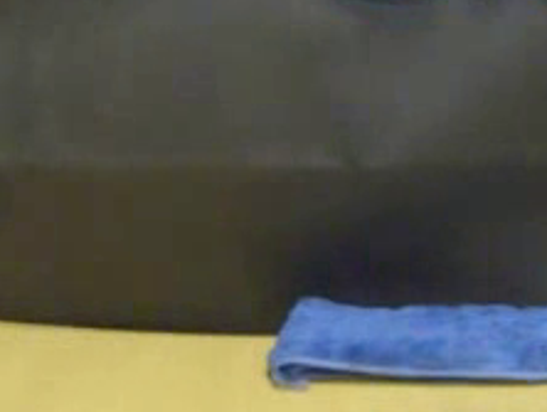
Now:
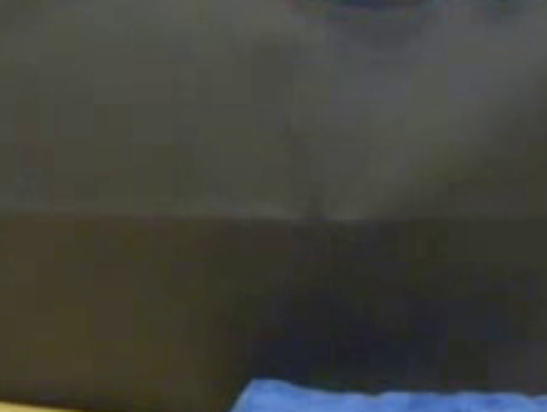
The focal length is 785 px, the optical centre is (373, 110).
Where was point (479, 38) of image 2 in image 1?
[475, 25]
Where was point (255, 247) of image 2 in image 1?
[304, 190]
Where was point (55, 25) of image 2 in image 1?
[143, 21]
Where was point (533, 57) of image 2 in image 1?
[517, 40]
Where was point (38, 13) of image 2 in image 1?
[128, 11]
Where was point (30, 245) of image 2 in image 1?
[127, 194]
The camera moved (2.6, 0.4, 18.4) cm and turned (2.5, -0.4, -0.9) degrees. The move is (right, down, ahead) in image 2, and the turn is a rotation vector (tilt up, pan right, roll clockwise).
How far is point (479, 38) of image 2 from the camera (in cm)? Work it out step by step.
Same point in image 1: (475, 25)
Lens distortion: too large to triangulate
Estimated depth ≈ 61.9 cm
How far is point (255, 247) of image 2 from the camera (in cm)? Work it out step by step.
Same point in image 1: (304, 190)
Lens distortion: too large to triangulate
Estimated depth ≈ 58.5 cm
